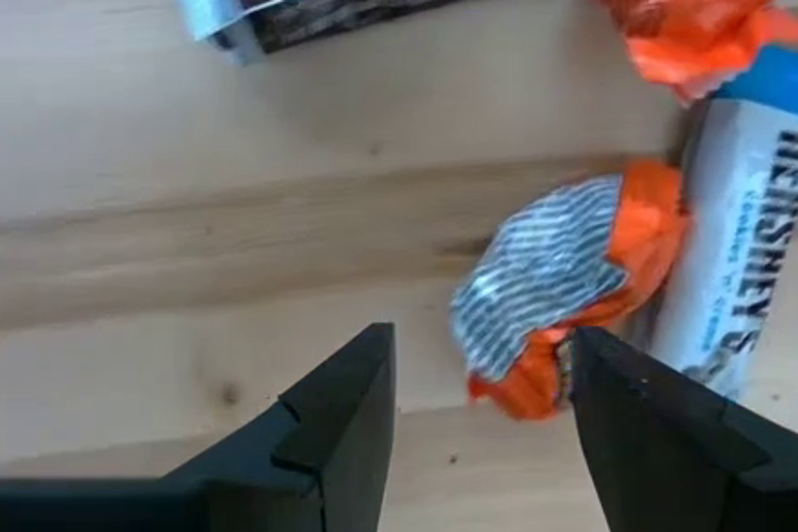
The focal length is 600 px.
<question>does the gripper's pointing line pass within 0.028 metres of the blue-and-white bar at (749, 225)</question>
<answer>no</answer>
